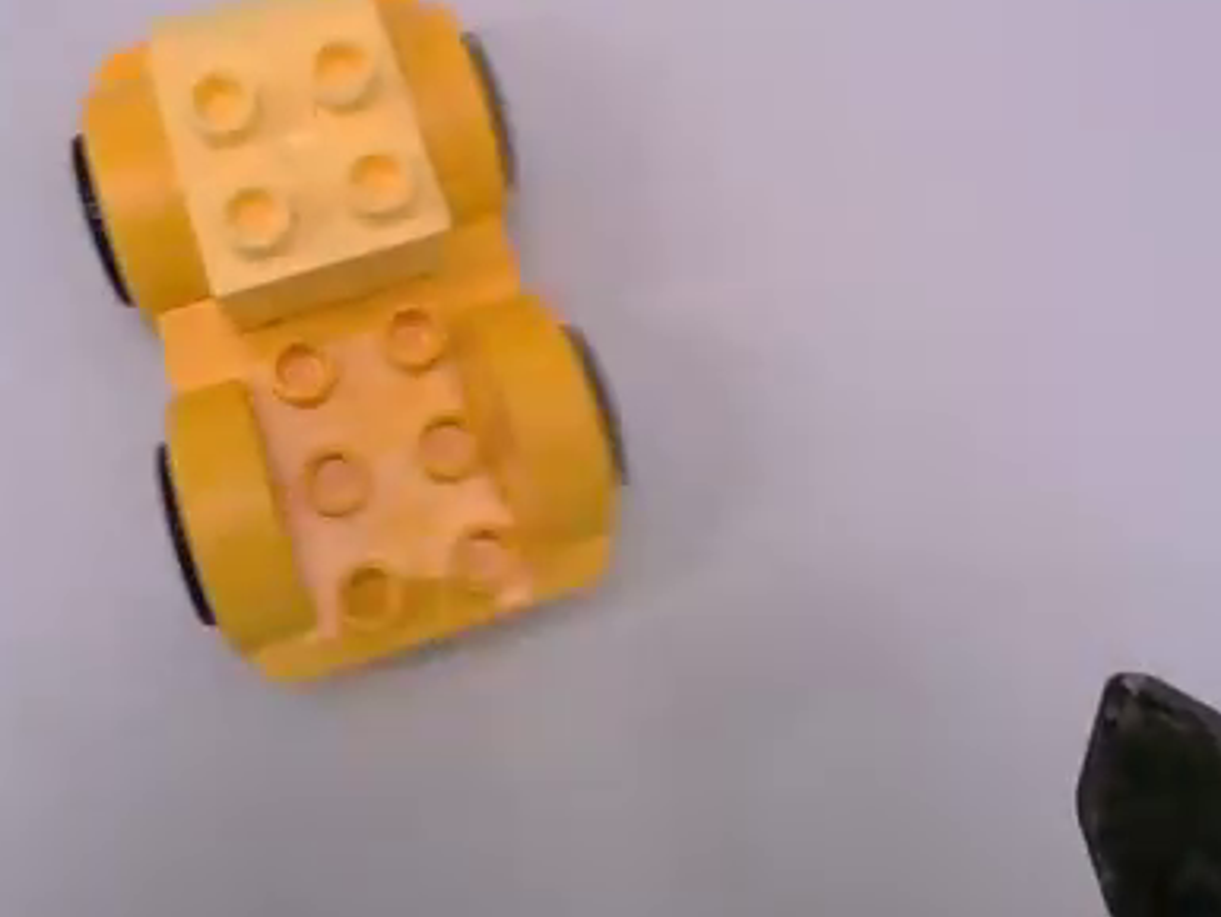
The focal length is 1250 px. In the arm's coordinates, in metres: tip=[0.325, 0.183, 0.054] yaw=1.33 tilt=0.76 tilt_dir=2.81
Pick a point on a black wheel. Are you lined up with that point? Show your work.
Black wheel: at (169, 506)
Going straight down, the gripper lands at: (431, 720)
Gap right in the picture ≈ -0.036 m
Gap up in the picture ≈ 0.027 m
Picture right, in the arm's axes = (cos(yaw), sin(yaw)) = (cos(1.33), sin(1.33)) = (0.238, 0.971)
Picture up, in the arm's axes = (-sin(yaw), cos(yaw)) = (-0.971, 0.238)
Move = gap right × picture right + gap up × picture up = -0.036 × (0.238, 0.971) + 0.027 × (-0.971, 0.238) = (-0.035, -0.029) m
Goal = tip + move = (0.325, 0.183) + (-0.035, -0.029) = (0.290, 0.154) m
Distance to move = √((-0.035)² + (-0.029)²) = 0.045 m
Lined up (within 0.02 m)? 0.045 ≥ 0.02, so no
